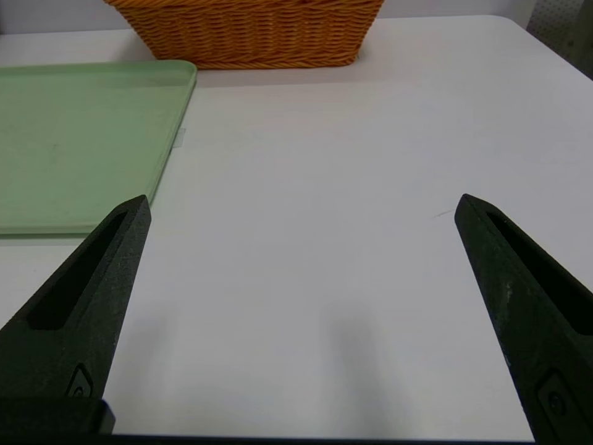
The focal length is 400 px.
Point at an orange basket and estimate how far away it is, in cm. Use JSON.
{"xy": [227, 34], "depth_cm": 41.3}
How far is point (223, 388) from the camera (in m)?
0.188
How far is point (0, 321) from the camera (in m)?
0.221
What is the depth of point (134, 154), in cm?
33.3
